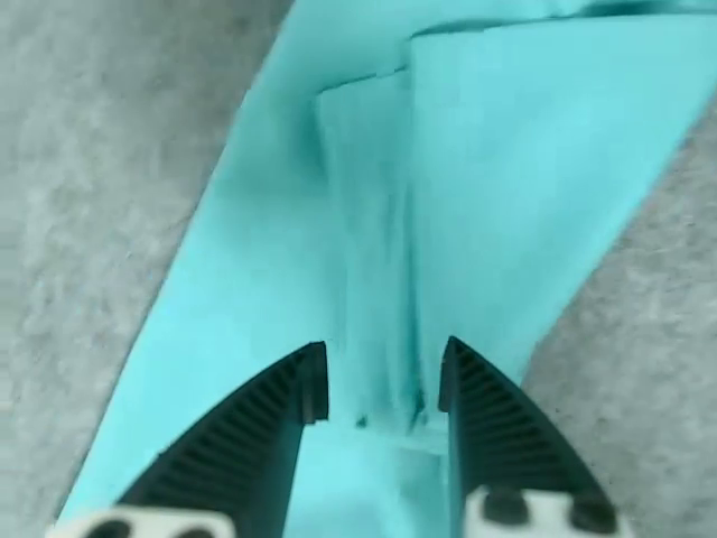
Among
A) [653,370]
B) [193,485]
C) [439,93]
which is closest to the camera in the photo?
[193,485]

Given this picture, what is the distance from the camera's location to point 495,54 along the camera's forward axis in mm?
155

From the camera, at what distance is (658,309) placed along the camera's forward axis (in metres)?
0.172

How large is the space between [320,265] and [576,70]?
102 millimetres

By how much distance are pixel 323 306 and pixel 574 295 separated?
0.286 feet

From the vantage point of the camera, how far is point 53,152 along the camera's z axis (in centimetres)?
18.1

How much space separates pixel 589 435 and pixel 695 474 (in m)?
0.042

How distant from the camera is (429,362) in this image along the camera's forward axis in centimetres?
17.1

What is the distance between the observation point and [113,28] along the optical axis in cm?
16.8

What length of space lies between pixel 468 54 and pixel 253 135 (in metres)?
0.074

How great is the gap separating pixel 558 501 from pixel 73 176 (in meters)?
0.182

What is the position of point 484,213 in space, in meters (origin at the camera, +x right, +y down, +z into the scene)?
(0.042, -0.019, 0.166)

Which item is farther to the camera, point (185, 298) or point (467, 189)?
point (185, 298)

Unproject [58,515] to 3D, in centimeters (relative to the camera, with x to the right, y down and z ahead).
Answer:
(-13.1, 10.8, 22.3)

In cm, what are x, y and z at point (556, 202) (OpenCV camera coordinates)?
(6.4, -2.2, 16.4)

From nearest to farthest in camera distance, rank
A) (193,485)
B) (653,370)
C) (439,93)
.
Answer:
(193,485), (439,93), (653,370)

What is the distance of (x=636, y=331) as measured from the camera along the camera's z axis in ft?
0.571

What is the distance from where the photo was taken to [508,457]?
8.7cm

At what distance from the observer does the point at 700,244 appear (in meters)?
0.165

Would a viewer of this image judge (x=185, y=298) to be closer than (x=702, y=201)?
No

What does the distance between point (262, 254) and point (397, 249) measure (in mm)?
49

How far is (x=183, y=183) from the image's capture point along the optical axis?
7.02 inches
